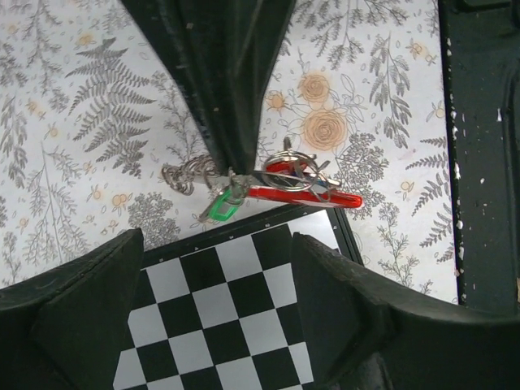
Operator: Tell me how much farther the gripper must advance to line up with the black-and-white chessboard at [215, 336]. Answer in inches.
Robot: 1.2
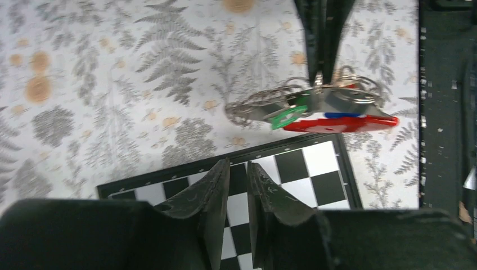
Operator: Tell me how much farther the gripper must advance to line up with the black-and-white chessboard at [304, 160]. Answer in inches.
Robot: 3.3
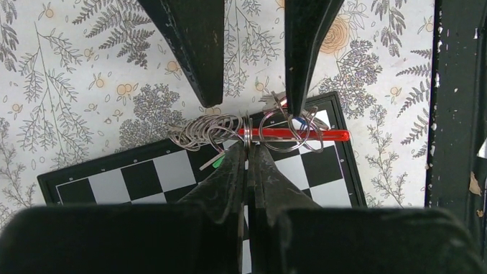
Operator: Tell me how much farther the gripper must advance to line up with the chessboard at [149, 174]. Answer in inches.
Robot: 2.8
